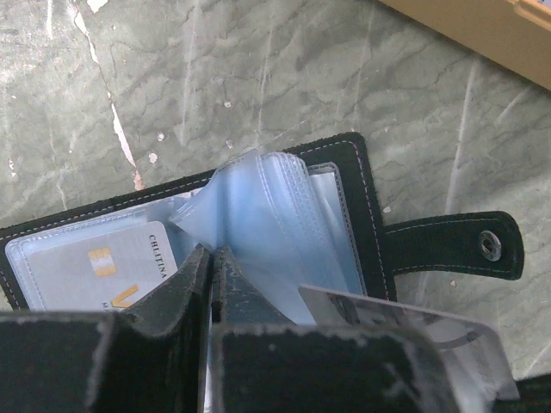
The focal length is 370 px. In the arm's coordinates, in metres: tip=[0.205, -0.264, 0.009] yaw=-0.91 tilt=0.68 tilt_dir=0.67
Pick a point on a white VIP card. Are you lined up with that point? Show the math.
White VIP card: pixel (93, 274)
Where the gripper would land, going straight down: (216, 247)
Offset right in the picture ≈ -0.047 m
Offset up in the picture ≈ -0.008 m
Picture right, in the arm's axes = (cos(yaw), sin(yaw)) = (cos(-0.91), sin(-0.91)) = (0.614, -0.790)
Picture up, in the arm's axes = (-sin(yaw), cos(yaw)) = (0.790, 0.614)
Move = offset right × picture right + offset up × picture up = -0.047 × (0.614, -0.790) + (-0.008) × (0.790, 0.614) = (-0.035, 0.032) m
New position = tip + move = (0.205, -0.264) + (-0.035, 0.032) = (0.170, -0.232) m
Length of the move = √((-0.035)² + 0.032²) = 0.047 m
Lined up (within 0.02 m)? 0.047 ≥ 0.02, so no
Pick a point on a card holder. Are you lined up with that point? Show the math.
Card holder: pixel (390, 254)
Where the gripper would land, going straight down: (216, 247)
Offset right in the picture ≈ 0.071 m
Offset up in the picture ≈ 0.000 m
Picture right, in the arm's axes = (cos(yaw), sin(yaw)) = (cos(-0.91), sin(-0.91)) = (0.614, -0.790)
Picture up, in the arm's axes = (-sin(yaw), cos(yaw)) = (0.790, 0.614)
Move = offset right × picture right + offset up × picture up = 0.071 × (0.614, -0.790) + 0.000 × (0.790, 0.614) = (0.044, -0.056) m
New position = tip + move = (0.205, -0.264) + (0.044, -0.056) = (0.249, -0.320) m
Length of the move = √(0.044² + (-0.056)²) = 0.071 m
Lined up (within 0.02 m)? 0.071 ≥ 0.02, so no
